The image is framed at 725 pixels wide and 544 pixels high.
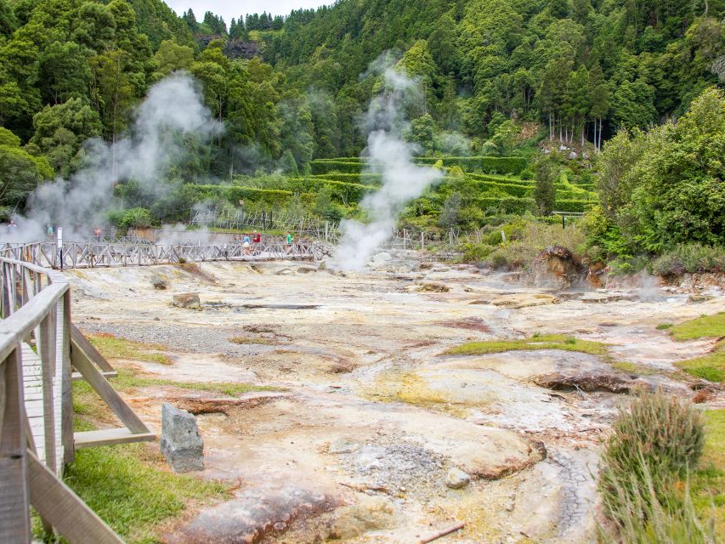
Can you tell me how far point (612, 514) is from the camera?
15.8 feet

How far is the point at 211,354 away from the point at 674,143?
21.5 meters

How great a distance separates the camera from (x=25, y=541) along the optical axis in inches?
85.9

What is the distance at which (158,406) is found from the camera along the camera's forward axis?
290 inches

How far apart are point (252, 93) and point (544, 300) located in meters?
48.6

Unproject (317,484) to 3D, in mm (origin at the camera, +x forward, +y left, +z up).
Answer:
(5582, 437, -2052)

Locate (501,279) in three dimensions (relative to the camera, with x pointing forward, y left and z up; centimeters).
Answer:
(3388, -816, -42)

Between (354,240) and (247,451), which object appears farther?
(354,240)

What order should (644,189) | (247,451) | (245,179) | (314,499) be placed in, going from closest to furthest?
(314,499)
(247,451)
(644,189)
(245,179)

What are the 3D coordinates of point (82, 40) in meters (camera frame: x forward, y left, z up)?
(49.05, 23.94, 19.76)

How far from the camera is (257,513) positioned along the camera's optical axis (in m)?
4.79

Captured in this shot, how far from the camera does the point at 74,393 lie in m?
6.93

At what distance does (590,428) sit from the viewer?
26.7 ft

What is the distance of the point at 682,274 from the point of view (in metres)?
23.4

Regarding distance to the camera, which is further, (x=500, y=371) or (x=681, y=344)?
(x=681, y=344)

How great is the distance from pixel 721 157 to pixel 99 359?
25.0 m

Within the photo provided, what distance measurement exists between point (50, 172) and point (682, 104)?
7908 cm

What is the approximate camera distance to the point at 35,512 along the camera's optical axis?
369 centimetres

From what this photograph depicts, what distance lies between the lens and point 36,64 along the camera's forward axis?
42084mm

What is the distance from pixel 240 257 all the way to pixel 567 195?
38112 mm

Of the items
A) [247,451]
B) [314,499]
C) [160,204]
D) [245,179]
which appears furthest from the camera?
[245,179]

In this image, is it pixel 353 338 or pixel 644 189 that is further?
pixel 644 189

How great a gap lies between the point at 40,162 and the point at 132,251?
9.20 m
